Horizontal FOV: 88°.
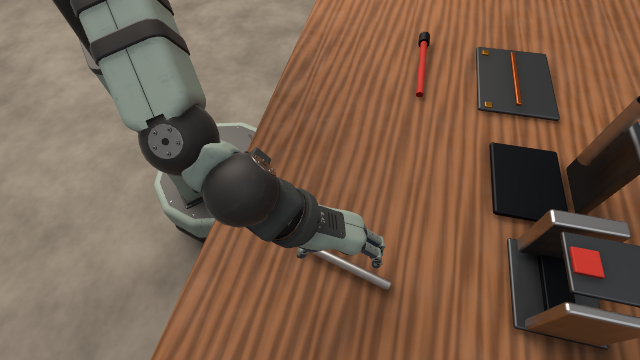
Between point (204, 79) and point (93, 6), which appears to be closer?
point (93, 6)

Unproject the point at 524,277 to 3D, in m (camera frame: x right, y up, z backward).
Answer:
(0.307, -0.147, -0.500)

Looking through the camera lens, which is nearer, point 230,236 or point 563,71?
point 230,236

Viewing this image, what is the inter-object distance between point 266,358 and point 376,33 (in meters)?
0.788

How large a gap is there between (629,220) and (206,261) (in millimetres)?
703

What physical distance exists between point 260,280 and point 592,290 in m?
0.431

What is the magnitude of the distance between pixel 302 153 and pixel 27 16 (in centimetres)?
308.2

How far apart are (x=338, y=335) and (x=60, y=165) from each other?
1.836 meters

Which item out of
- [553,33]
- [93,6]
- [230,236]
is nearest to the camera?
[93,6]

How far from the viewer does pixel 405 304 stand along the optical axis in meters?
0.492

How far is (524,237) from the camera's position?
1.664 ft

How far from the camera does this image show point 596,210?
1.861ft

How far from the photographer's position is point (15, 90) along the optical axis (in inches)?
79.87

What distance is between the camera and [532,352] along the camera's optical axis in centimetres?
45.2

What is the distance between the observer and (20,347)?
47.91 inches

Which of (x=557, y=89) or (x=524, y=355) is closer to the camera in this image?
(x=524, y=355)

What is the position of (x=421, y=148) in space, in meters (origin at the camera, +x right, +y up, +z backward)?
(0.200, 0.062, -0.655)

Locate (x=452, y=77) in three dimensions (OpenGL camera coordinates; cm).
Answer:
(30.6, 23.7, -76.8)

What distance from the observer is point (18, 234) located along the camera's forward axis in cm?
147.7

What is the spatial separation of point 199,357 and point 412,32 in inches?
33.80

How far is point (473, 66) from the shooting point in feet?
2.585

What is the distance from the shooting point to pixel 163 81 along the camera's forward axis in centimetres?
27.0

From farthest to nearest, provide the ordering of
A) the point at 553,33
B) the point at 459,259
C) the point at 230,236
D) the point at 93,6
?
the point at 553,33
the point at 230,236
the point at 459,259
the point at 93,6
